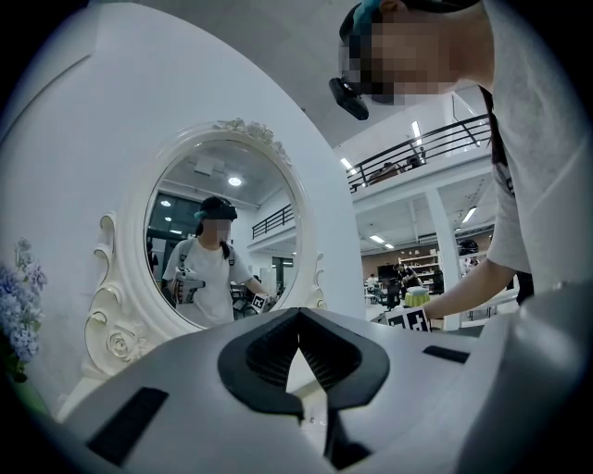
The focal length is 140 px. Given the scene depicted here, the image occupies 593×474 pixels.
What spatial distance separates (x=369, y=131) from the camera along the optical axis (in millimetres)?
3274

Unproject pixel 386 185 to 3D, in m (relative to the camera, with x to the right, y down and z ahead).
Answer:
(1.761, -1.033, 2.353)

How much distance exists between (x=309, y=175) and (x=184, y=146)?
1.648 ft

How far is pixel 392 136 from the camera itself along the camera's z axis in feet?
10.547

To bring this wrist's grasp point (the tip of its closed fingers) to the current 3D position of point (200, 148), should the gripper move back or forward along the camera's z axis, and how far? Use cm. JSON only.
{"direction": "forward", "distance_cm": 20.1}

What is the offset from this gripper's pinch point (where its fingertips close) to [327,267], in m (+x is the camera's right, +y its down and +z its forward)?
(0.120, 0.065, 0.450)

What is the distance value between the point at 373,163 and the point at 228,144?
3.822m

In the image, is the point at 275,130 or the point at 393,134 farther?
the point at 393,134

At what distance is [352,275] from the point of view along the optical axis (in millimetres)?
781

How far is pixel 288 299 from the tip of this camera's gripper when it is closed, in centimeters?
32.3

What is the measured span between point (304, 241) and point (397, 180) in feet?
9.177

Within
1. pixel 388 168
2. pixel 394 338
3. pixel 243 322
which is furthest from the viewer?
pixel 388 168

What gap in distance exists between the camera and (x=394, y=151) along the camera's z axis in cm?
273.3

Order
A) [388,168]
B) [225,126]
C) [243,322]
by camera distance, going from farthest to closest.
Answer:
1. [388,168]
2. [225,126]
3. [243,322]

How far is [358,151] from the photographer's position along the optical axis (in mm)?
3894

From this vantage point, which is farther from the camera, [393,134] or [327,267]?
[393,134]

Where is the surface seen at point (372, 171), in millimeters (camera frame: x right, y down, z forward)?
(1873, -1639, 2984)

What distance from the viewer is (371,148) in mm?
3711

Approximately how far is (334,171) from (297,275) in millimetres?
824

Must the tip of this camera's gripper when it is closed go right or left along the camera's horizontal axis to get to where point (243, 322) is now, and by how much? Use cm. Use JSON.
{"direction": "left", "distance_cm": 4.3}

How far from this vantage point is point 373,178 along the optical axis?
112.33 inches

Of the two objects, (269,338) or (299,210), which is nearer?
(269,338)

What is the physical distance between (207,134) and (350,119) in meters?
4.524

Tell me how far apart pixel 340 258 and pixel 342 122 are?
173.65 inches

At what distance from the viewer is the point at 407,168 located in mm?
2482

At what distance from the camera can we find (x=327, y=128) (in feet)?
11.348

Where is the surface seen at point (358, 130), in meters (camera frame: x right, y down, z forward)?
(1.824, -3.187, 3.334)
